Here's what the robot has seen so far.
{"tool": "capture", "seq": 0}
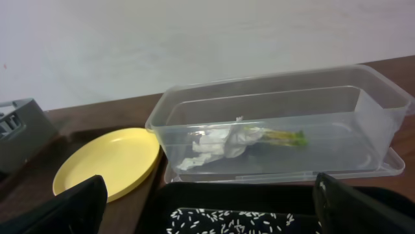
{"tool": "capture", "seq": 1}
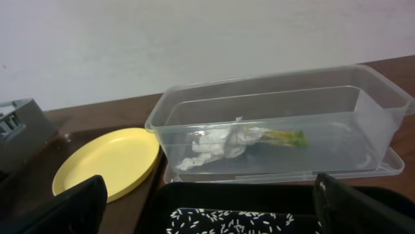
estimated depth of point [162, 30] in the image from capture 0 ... 21.6in
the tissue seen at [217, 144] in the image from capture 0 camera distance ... 11.4in
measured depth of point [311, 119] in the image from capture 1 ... 9.7in
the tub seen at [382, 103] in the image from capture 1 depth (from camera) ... 10.7in
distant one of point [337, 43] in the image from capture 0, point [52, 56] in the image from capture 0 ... point [52, 56] in the image from capture 0
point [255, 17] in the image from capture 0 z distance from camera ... 20.2in
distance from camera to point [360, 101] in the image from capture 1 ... 12.5in
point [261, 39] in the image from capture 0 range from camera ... 21.2in
